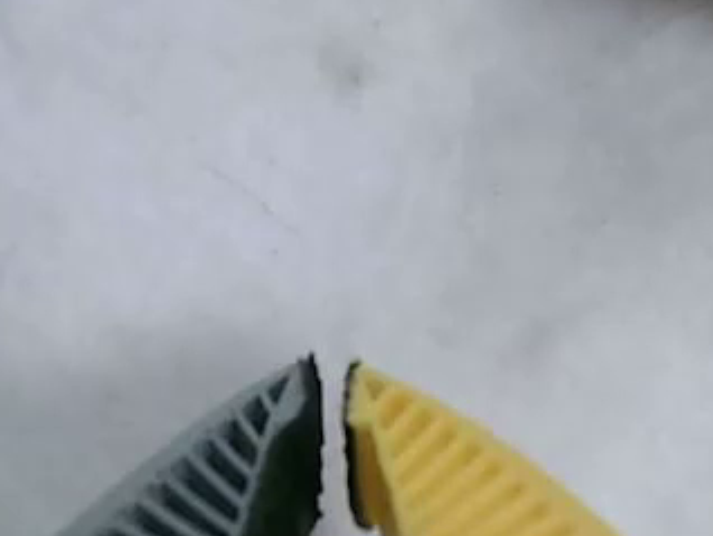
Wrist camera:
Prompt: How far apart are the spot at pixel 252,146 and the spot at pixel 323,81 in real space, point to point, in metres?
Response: 0.015 m

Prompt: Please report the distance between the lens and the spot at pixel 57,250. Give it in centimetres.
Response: 16.0 cm

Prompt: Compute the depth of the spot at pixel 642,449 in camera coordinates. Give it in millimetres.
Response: 149 mm

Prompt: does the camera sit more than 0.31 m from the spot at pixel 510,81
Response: no

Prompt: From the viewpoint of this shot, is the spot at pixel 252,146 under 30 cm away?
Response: yes

